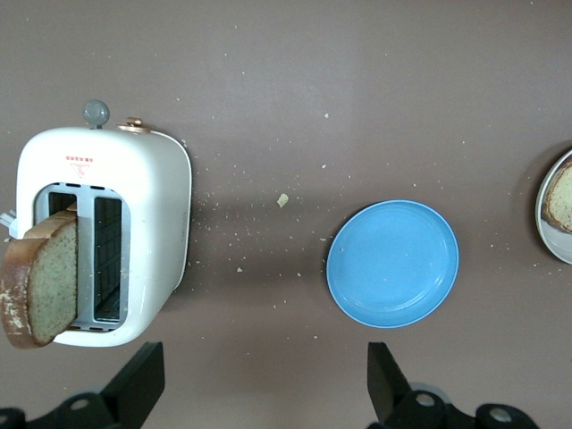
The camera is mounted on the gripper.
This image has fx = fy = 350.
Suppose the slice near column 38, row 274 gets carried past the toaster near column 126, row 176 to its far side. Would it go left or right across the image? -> right
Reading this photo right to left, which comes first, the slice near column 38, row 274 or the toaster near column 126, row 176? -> the toaster
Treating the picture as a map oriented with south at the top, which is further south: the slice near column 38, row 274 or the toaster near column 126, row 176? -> the toaster
